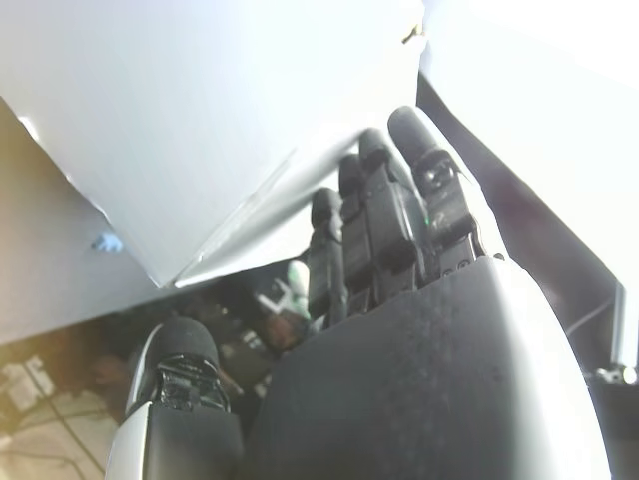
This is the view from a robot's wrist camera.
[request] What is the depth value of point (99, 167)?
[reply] 13.2 centimeters
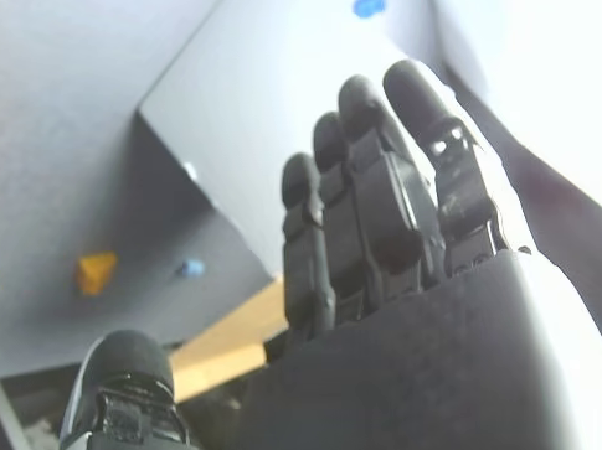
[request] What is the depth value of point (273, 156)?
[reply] 24.9 centimeters
